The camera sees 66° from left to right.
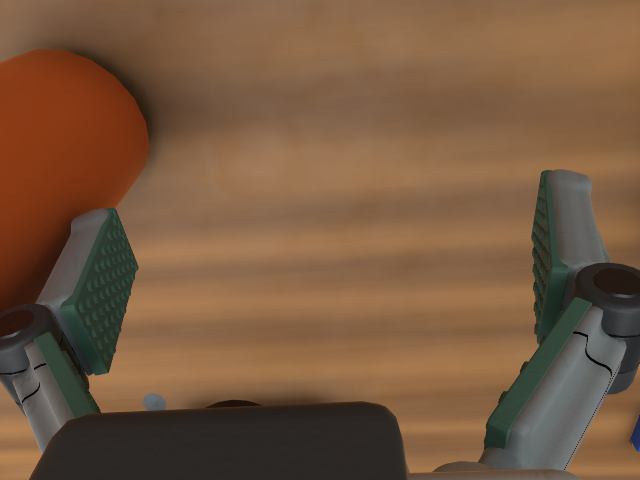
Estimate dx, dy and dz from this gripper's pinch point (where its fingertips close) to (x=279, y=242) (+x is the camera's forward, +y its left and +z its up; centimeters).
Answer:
(9.7, 2.1, -0.7)

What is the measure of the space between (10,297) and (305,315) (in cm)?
17.7

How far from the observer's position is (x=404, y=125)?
21.8 centimetres

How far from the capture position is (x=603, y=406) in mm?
320

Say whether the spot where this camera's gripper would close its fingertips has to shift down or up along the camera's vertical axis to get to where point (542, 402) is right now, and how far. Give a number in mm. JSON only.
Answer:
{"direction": "down", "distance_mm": 32}

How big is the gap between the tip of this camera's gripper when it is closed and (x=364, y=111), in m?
0.08

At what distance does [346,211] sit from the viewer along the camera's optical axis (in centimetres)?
24.4

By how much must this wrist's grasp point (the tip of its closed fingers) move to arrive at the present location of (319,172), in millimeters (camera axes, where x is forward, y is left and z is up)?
(74, 0, 26)

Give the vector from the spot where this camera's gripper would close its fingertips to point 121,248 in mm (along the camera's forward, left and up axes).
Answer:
(-4, 62, -8)

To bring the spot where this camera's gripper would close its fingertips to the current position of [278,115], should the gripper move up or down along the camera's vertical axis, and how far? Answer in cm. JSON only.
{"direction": "up", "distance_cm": 5.0}

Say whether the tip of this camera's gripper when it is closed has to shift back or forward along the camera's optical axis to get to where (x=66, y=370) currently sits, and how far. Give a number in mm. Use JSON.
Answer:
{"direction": "back", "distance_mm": 60}

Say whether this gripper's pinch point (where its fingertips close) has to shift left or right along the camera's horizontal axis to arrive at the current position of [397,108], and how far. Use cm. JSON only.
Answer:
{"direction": "right", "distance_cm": 3.4}

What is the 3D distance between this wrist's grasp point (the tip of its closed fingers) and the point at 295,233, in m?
0.09

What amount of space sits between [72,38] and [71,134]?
0.218 feet

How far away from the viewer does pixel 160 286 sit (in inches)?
10.80

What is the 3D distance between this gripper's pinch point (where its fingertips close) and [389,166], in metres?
0.08

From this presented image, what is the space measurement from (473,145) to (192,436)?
0.680ft

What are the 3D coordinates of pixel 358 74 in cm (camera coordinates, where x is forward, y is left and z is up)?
(20.6, -1.6, 7.0)

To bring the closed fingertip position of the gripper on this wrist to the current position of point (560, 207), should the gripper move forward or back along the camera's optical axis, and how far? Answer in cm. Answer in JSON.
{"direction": "back", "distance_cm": 3.2}

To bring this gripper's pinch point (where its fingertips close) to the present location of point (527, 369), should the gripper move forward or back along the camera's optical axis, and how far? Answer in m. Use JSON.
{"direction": "back", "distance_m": 0.072}
